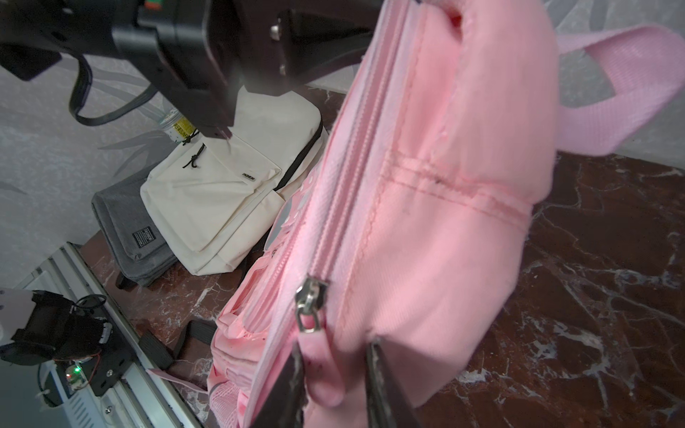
How long would a straight line from the spot at (72, 337) to the spot at (166, 158) be? Give it in centimetres.
36.5 centimeters.

Depth check: which is nearer the camera, the spot at (188, 380) or the spot at (590, 367)?
The spot at (590, 367).

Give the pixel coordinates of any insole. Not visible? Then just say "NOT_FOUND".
NOT_FOUND

does the zipper track at (344, 192) exceed 5.3 centimeters in distance from the camera
True or false? Not visible? Then just say "NOT_FOUND".
True.

